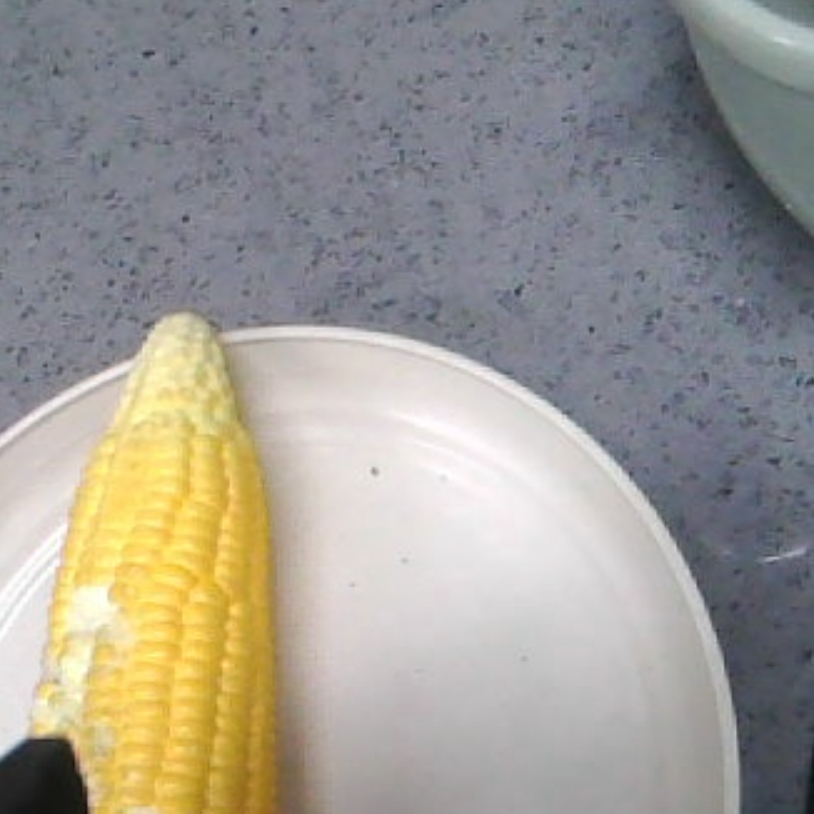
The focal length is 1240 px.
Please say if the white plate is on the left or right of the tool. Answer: right
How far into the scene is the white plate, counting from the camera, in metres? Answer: 0.26 meters
